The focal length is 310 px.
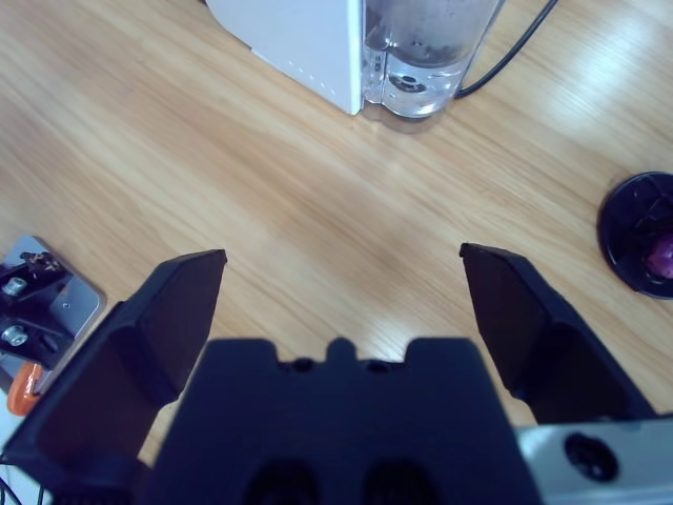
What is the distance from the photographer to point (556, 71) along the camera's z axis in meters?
0.29

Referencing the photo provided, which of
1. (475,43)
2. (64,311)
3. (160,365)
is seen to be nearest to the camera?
(160,365)

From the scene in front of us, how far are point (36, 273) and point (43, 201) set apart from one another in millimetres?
88

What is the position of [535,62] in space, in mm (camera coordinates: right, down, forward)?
(180, -192, 289)

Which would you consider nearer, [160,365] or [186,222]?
[160,365]

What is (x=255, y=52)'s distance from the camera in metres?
0.30

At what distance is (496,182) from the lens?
27.9 centimetres

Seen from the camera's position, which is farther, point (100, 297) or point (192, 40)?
point (192, 40)

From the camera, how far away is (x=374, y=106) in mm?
273

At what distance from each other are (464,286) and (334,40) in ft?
0.70

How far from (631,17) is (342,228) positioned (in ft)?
1.17

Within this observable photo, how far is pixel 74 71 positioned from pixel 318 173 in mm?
285

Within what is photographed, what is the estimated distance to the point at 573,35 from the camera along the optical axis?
0.29 meters

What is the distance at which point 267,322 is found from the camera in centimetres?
27.5

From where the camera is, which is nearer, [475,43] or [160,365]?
[160,365]

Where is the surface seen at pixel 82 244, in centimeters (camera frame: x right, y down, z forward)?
(-24.8, -2.1, 29.2)

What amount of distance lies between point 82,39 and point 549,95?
0.48 meters

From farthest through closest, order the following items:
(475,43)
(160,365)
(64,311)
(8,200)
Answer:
1. (8,200)
2. (64,311)
3. (475,43)
4. (160,365)

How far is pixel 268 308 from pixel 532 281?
0.749 feet

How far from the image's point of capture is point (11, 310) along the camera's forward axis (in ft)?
0.80

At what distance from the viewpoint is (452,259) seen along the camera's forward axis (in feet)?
0.90

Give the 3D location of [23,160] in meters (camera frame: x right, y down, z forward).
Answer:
(-0.327, -0.108, 0.306)

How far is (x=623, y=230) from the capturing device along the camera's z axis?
26.1 centimetres
